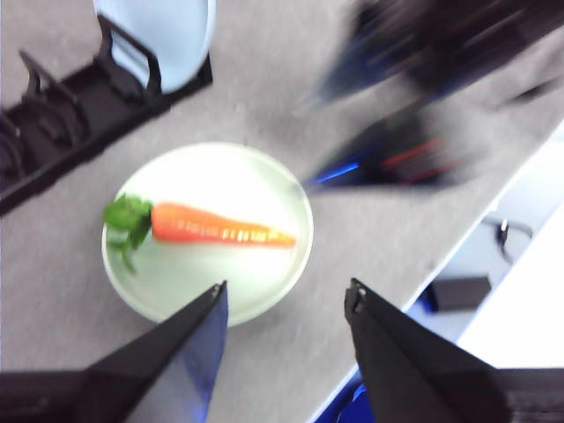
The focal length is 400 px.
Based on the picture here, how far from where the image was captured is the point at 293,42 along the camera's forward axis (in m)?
0.577

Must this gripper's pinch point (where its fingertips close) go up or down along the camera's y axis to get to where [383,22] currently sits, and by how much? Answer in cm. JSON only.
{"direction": "up", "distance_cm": 13.4}

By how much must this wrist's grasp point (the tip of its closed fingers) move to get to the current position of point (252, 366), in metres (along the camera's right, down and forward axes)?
(-0.032, 0.110, 0.224)

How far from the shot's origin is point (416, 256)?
41.8cm

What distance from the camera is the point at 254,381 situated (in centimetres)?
35.1

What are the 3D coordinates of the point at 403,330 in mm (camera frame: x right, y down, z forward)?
(27, 28, 95)

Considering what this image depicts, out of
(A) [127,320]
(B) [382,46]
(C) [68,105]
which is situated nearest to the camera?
(B) [382,46]

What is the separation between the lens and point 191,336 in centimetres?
9.4

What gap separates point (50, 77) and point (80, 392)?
1.489 ft

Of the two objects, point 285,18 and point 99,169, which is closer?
point 99,169

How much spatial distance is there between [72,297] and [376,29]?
13.81 inches

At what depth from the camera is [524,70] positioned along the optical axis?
1.881 feet

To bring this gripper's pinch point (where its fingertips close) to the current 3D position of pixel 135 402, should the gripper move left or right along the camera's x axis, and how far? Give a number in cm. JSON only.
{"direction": "left", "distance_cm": 2.6}

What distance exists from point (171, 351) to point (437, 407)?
54 mm

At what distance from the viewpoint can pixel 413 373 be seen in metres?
0.081

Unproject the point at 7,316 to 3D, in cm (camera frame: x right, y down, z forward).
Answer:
(-26.0, 9.7, 37.0)

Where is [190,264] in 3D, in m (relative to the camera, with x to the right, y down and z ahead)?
(-0.098, 0.053, 0.400)

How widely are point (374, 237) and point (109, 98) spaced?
1.170ft

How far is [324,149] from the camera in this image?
1.589ft

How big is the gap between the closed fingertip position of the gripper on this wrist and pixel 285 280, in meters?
0.252

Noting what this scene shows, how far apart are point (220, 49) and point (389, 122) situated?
392 millimetres

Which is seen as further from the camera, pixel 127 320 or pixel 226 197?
pixel 226 197

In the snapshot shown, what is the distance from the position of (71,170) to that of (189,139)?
5.24 inches

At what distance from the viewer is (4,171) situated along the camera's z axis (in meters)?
0.431

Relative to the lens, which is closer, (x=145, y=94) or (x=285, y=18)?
(x=145, y=94)

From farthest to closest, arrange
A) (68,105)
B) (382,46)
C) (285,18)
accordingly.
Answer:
(285,18), (68,105), (382,46)

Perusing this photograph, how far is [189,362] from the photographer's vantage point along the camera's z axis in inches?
3.69
